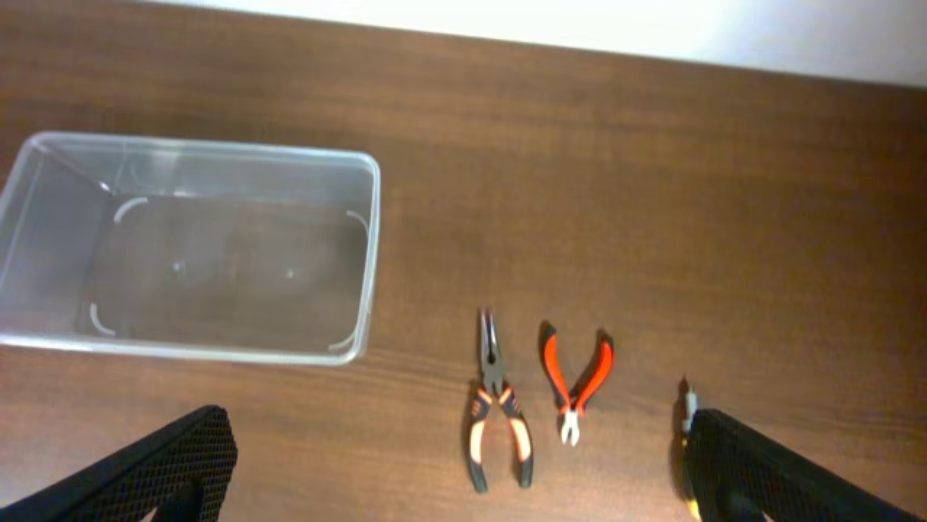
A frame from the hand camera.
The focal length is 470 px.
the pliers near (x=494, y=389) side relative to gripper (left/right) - Right
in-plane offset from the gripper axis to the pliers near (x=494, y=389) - Right: 3.2 centimetres and down: 23.5 centimetres
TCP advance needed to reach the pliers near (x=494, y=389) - 29.4 centimetres
